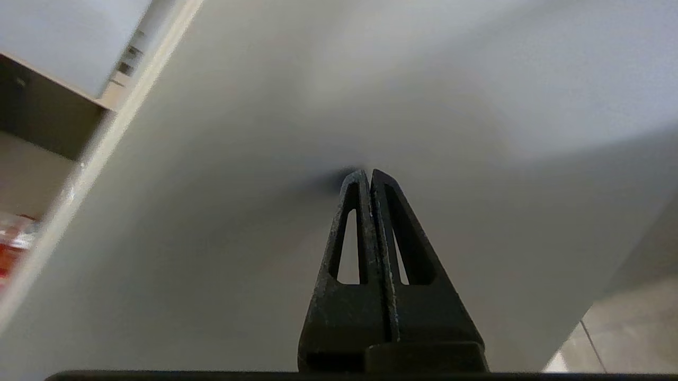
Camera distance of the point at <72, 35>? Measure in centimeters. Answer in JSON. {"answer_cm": 29.6}
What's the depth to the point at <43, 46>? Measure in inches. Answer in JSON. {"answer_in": 11.8}
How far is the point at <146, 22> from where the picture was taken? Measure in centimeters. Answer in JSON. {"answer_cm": 29.9}
